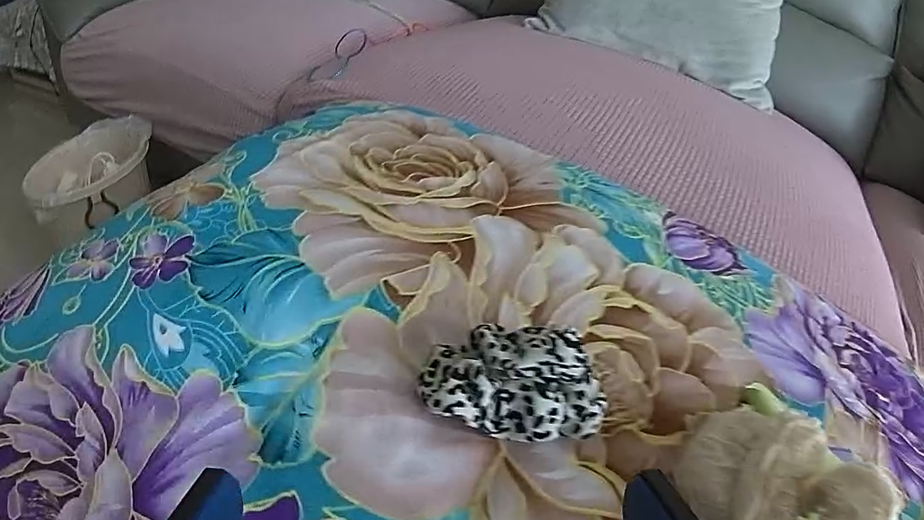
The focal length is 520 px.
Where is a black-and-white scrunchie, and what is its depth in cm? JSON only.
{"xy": [512, 391], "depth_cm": 21.6}
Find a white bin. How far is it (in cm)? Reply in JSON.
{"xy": [87, 168], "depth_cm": 71.4}
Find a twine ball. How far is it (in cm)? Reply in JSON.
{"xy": [794, 505], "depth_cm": 16.6}
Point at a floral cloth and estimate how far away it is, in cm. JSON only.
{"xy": [113, 294], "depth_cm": 25.9}
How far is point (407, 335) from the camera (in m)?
0.261
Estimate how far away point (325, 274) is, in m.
0.277
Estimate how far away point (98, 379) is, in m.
0.222
